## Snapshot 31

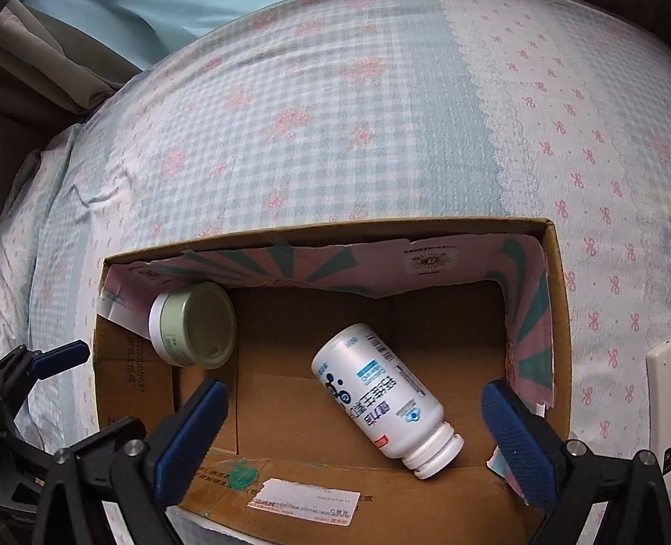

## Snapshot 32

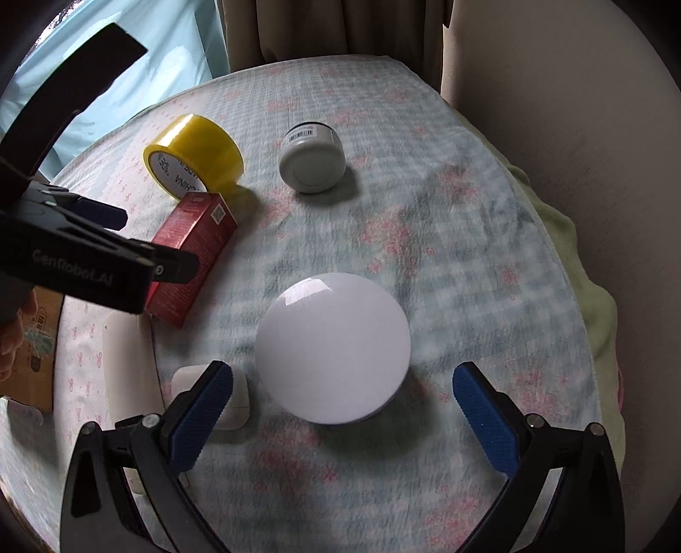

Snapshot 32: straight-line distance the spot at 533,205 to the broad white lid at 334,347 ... 23.5 cm
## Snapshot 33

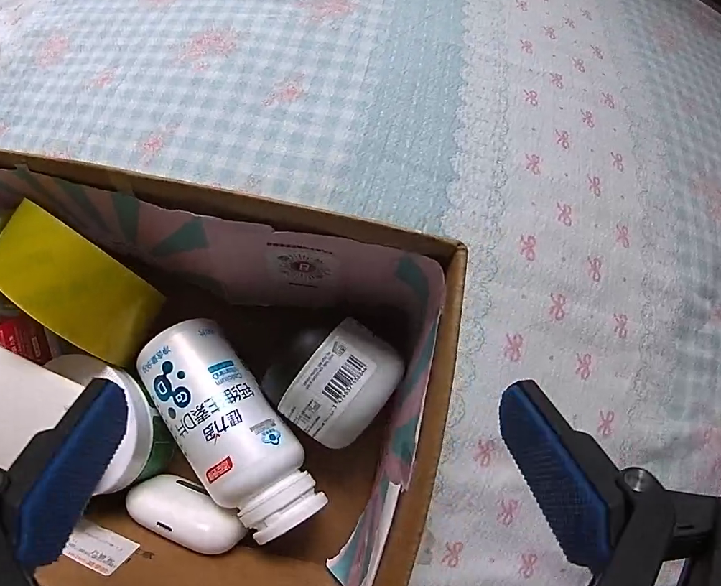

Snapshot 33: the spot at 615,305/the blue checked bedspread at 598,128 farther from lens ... the blue checked bedspread at 598,128
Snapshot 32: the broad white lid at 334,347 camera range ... 10.3 cm
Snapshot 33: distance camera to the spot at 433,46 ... 29.7 cm
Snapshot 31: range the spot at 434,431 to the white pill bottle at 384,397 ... 3.6 cm
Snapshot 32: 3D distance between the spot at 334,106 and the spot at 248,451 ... 38.0 cm
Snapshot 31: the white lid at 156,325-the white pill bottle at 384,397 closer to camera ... the white pill bottle
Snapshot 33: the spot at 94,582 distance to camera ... 11.8 cm
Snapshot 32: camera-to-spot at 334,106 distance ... 28.5 cm
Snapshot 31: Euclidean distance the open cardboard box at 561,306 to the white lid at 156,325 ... 25.8 cm
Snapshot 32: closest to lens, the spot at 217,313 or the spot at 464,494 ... the spot at 464,494
